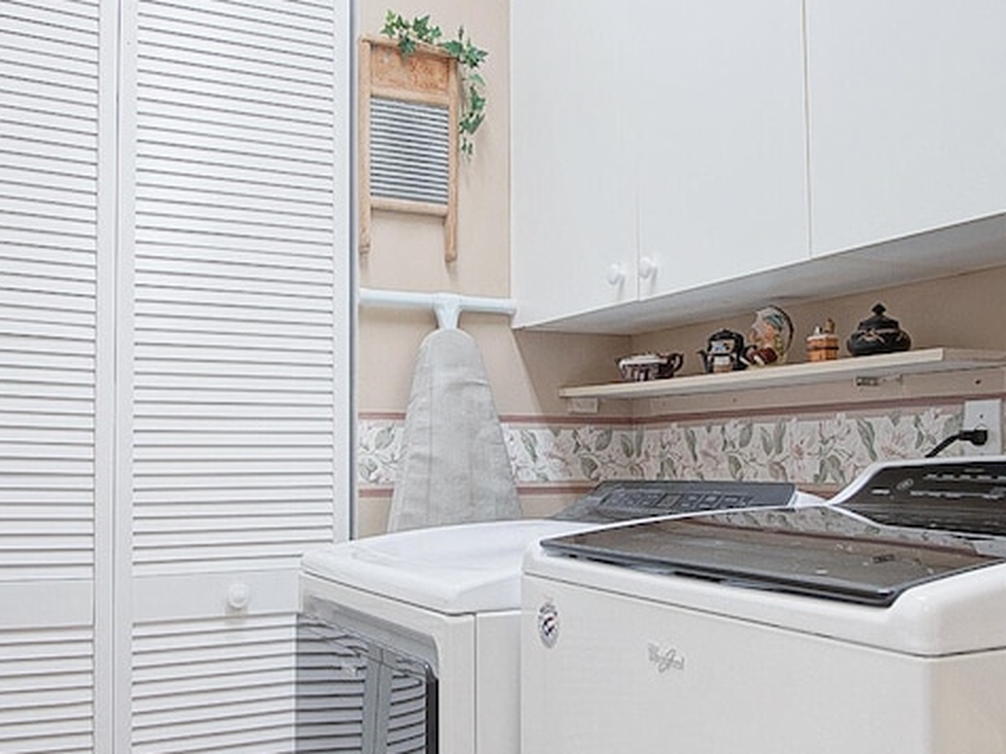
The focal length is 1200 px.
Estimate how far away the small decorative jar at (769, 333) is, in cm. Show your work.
Edge pixels: (769, 307), (769, 366)
True size ≈ 11.1 cm
Size in the image = 366 - 307 = 59 px
Distance = focal length * true size / size in the image = 1200 * 11.1 / 59 = 225.8 cm
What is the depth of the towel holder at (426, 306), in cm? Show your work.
Edge pixels: (356, 301), (513, 317)
True size ≈ 34.2 cm
Size in the image = sqrt((513 - 356)^2 + (317 - 301)^2) = 158 px
Distance = focal length * true size / size in the image = 1200 * 34.2 / 158 = 259.7 cm
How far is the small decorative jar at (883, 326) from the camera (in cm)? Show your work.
Edge pixels: (846, 343), (912, 343)
True size ≈ 10.8 cm
Size in the image = 912 - 846 = 66 px
Distance = focal length * true size / size in the image = 1200 * 10.8 / 66 = 196.4 cm
